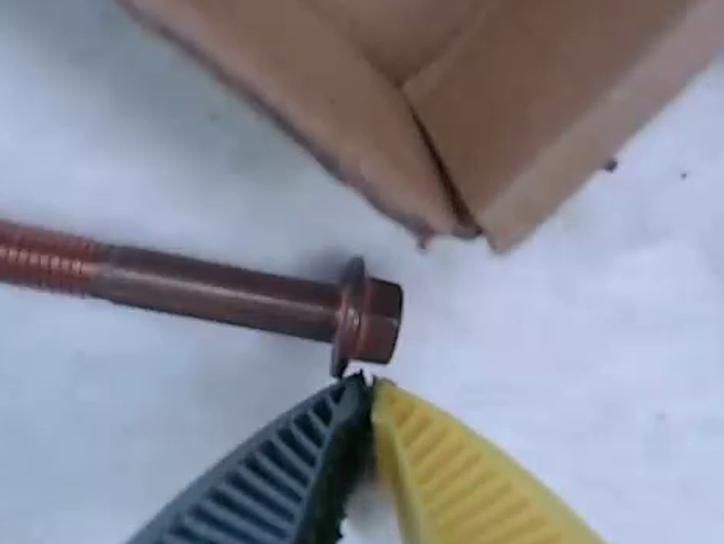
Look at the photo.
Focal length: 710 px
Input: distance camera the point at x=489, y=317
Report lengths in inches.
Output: Roughly 5.2 in
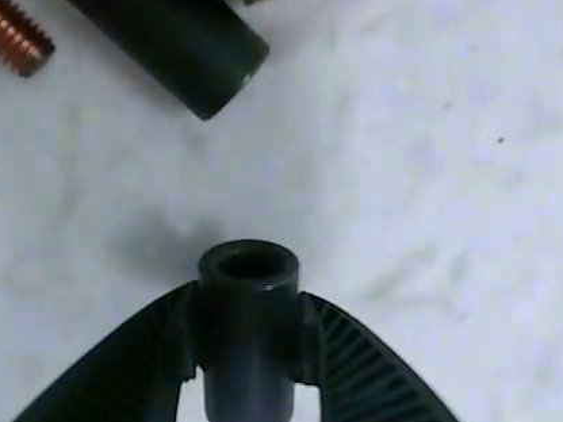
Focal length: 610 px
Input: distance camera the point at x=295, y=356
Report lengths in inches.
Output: Roughly 4.6 in
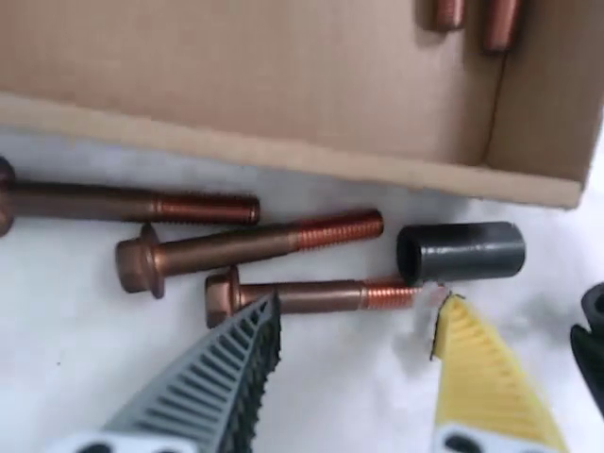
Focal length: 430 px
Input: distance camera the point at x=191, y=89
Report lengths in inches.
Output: Roughly 4.7 in
